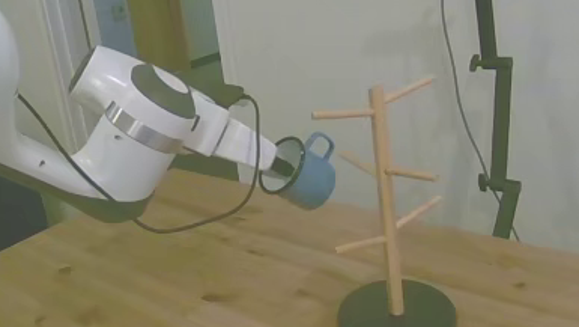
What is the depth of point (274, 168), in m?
0.872
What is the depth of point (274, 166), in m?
0.871
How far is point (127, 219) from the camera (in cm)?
67.2
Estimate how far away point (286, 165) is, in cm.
88.6
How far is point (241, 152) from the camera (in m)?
0.743
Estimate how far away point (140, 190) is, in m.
0.666
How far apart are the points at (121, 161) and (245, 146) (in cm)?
16.6
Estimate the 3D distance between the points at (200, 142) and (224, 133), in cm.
3.3
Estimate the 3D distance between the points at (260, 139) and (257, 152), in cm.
1.8
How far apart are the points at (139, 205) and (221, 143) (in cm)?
12.9
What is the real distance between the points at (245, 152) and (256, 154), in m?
0.015
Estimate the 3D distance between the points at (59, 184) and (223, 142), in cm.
20.7
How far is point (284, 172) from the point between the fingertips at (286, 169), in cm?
1.2
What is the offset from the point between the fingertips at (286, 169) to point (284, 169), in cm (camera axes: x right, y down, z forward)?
-0.3, -0.1, -1.3
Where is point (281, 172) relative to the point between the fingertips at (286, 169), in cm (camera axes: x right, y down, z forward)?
-0.7, 0.3, -1.5
